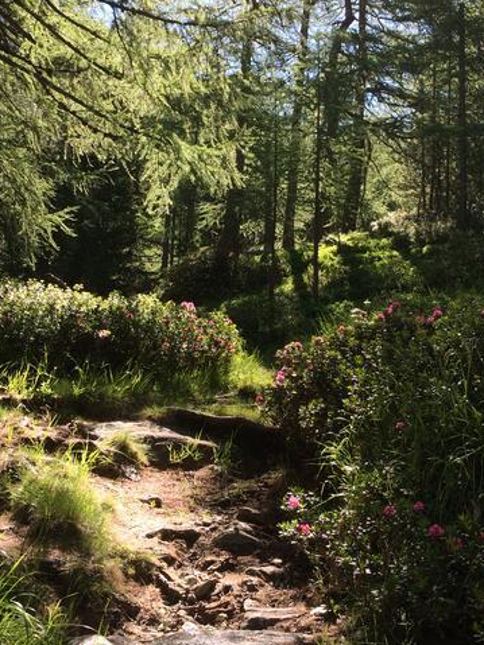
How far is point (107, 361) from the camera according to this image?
7.08 meters

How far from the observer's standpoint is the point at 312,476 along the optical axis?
4.62 m

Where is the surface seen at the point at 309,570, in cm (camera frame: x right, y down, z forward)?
(38, 137, 362)

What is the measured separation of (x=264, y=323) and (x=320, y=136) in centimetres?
432

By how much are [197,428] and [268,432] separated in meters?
0.72

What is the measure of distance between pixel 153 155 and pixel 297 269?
477 inches

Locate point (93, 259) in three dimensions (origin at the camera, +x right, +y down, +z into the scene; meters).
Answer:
(-4.41, -1.91, 18.90)

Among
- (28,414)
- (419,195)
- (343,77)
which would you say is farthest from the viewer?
(419,195)

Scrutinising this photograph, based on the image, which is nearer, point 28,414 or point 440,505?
point 440,505

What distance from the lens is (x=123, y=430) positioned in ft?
17.4

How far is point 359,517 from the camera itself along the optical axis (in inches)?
129

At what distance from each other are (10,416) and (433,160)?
65.0 ft

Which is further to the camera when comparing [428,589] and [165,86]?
[165,86]

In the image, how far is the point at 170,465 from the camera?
5.12m

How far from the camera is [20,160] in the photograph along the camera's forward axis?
509 centimetres

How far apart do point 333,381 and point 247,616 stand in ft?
6.27

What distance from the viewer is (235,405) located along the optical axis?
20.9 ft

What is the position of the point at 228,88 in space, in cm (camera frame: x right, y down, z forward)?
(-10, -182, 479)

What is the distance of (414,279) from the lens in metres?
13.5

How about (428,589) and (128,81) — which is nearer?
(428,589)

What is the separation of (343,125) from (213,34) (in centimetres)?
1144

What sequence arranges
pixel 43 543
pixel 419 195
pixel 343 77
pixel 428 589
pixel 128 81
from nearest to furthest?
pixel 428 589 → pixel 43 543 → pixel 128 81 → pixel 343 77 → pixel 419 195

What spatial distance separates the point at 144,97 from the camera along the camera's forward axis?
4.55m
